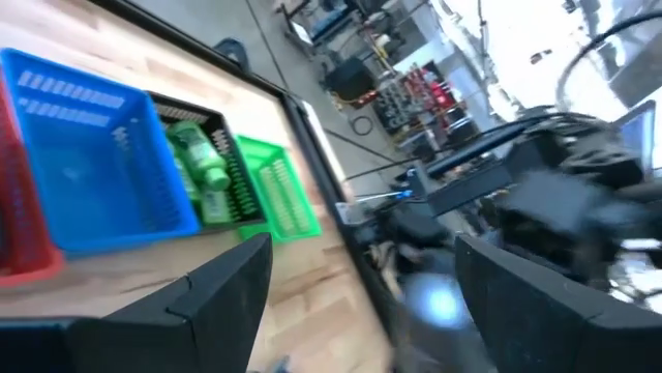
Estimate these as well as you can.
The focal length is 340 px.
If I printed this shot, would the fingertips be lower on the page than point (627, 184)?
Yes.

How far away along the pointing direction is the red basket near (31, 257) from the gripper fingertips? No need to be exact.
Something like 8 cm.

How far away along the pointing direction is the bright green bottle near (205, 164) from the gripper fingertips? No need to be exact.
Something like 25 cm.

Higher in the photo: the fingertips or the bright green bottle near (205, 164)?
The bright green bottle near (205, 164) is higher in the photo.

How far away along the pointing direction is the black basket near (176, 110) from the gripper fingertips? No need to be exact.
Something like 29 cm.

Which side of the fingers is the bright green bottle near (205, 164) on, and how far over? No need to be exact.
It comes to 15 cm left.

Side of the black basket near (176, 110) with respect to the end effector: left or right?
Left, I think.

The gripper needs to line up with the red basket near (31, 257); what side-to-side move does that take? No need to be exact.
My estimate is 19 cm left.

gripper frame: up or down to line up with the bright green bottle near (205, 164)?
Shift down.

